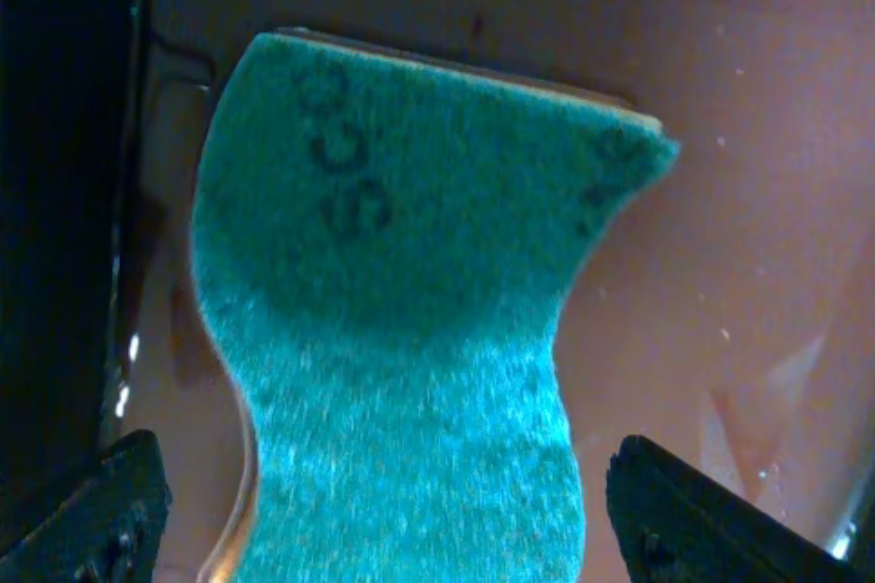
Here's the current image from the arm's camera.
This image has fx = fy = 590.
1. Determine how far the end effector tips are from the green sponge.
~5 cm
